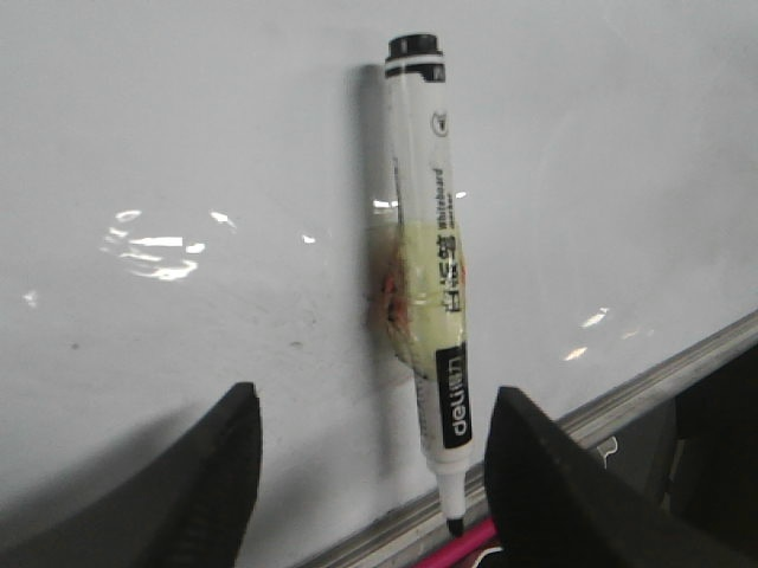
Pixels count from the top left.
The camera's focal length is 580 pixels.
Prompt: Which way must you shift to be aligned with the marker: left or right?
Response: Right

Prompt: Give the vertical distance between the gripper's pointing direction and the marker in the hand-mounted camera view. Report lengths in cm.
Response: Up: 1.2cm

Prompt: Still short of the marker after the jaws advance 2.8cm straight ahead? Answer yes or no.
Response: Yes

